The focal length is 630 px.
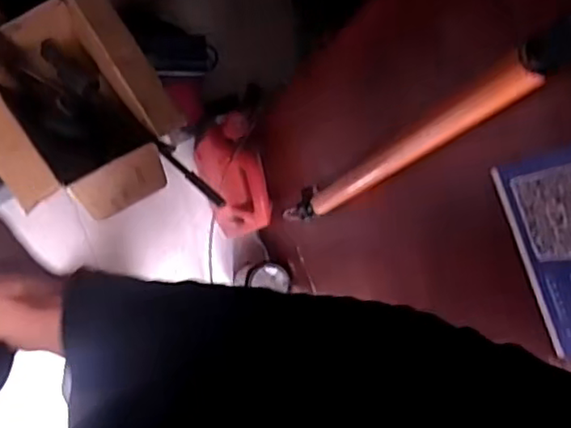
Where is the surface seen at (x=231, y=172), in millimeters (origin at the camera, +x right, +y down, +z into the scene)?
(-113, -84, 1295)

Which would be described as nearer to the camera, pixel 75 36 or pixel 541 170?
pixel 541 170

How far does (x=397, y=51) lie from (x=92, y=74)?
0.75 meters

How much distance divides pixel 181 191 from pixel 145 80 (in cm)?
34.2

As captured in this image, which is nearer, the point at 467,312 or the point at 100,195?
the point at 467,312

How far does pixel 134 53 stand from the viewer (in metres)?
1.19

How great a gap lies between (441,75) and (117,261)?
1.02 meters

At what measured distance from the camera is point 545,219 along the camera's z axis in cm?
61.4

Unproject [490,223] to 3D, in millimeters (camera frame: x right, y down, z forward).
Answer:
(214, 12, 699)

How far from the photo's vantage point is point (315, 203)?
1023mm

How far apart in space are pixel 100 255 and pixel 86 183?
40.8 cm

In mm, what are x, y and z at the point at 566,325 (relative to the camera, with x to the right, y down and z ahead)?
(268, 109, 637)

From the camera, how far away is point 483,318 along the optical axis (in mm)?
770

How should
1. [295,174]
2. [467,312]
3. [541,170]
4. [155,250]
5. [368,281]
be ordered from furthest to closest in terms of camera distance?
1. [155,250]
2. [295,174]
3. [368,281]
4. [467,312]
5. [541,170]

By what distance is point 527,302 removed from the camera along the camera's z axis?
681 millimetres

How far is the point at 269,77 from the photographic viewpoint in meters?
1.80

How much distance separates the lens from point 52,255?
1.38m

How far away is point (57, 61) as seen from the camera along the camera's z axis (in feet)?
4.12

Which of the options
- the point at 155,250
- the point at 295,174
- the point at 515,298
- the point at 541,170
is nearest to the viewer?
the point at 541,170

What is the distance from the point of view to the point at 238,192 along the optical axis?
1.30 meters

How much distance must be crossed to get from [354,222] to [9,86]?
656mm

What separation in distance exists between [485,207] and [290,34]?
1151mm

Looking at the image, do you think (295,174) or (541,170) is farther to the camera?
(295,174)
